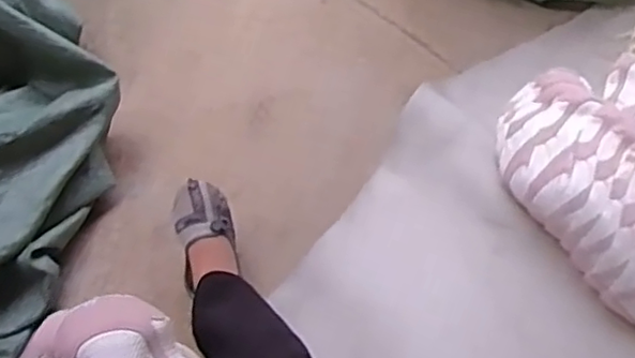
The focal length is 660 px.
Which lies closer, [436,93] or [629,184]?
[629,184]

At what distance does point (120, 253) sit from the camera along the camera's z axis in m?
1.08

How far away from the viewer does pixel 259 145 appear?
1179mm

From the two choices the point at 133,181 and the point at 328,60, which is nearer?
the point at 133,181

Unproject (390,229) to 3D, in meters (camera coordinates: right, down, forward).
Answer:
(0.114, 0.079, 1.109)

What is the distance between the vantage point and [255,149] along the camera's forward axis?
3.850 feet

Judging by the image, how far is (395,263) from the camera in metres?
1.09

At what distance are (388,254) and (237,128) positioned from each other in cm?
35.0

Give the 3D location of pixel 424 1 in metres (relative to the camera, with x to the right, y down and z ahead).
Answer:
(0.228, -0.386, 1.431)

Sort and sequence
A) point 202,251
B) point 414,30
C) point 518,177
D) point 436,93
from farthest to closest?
point 414,30 → point 436,93 → point 518,177 → point 202,251

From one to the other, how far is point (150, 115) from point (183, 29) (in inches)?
8.58

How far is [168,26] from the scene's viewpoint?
1.34m

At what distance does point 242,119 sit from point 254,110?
0.03 meters

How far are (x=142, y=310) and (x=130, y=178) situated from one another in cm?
62.3

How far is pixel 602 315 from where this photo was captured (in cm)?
105.0

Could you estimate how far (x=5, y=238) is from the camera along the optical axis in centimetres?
98.4

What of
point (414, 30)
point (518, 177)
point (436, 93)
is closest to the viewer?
point (518, 177)

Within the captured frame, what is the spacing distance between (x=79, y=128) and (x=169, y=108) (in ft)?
0.75

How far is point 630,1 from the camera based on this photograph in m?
1.41

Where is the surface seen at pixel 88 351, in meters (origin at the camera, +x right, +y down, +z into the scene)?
(-0.185, 0.137, 0.529)

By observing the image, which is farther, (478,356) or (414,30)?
(414,30)

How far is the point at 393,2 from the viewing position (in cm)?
142.0

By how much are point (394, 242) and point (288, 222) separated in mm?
174
